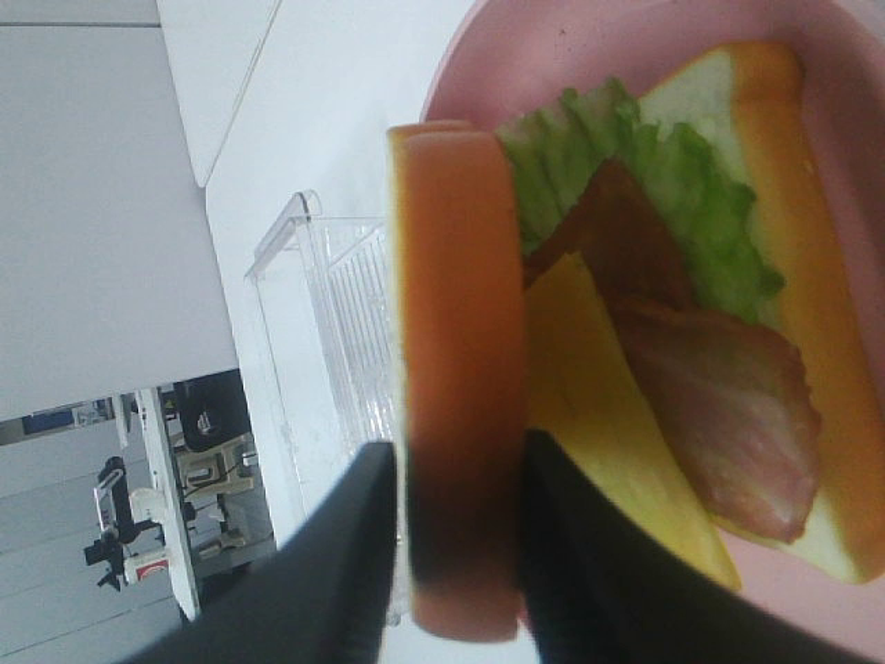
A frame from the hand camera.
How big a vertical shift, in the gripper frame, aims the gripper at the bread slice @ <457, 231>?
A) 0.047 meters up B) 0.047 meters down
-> A) 0.047 meters up
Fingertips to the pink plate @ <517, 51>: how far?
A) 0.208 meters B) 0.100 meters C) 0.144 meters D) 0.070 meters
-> C) 0.144 meters
